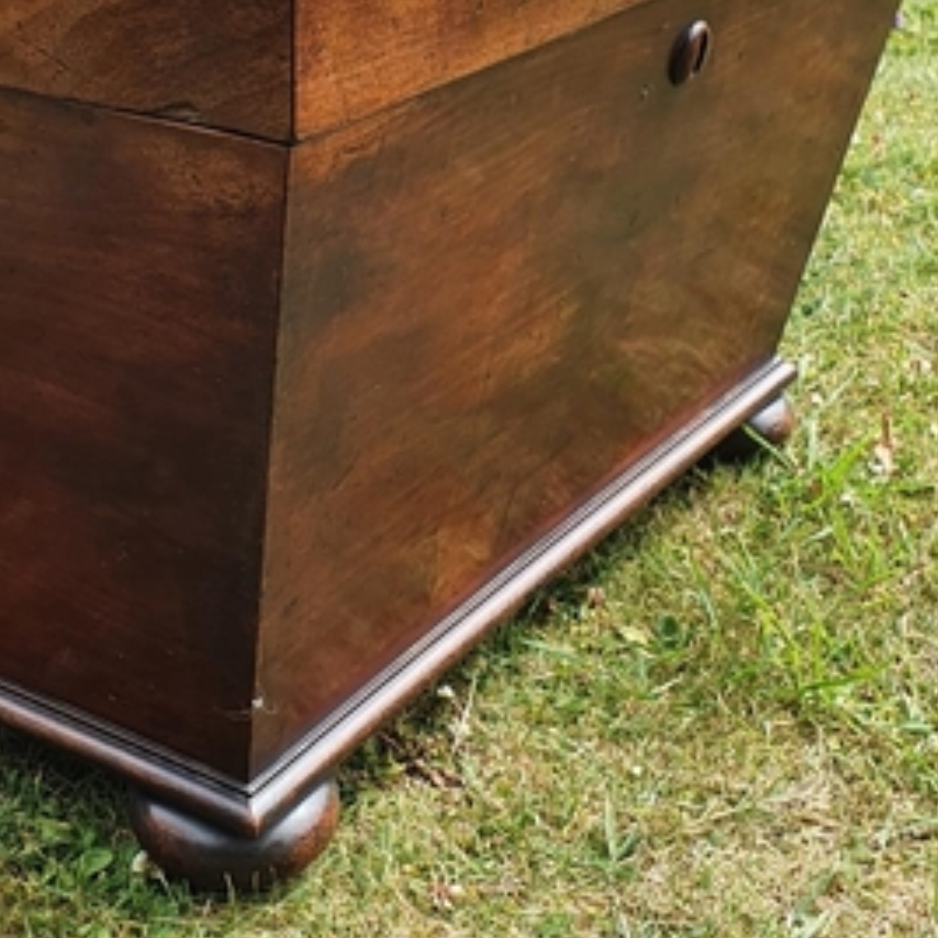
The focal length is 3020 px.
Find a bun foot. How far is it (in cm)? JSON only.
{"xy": [236, 852], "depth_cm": 149.9}
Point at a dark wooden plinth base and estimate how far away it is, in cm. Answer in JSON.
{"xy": [194, 792], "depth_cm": 149.8}
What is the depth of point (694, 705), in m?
1.68
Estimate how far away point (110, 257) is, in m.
1.38
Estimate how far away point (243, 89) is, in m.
1.30
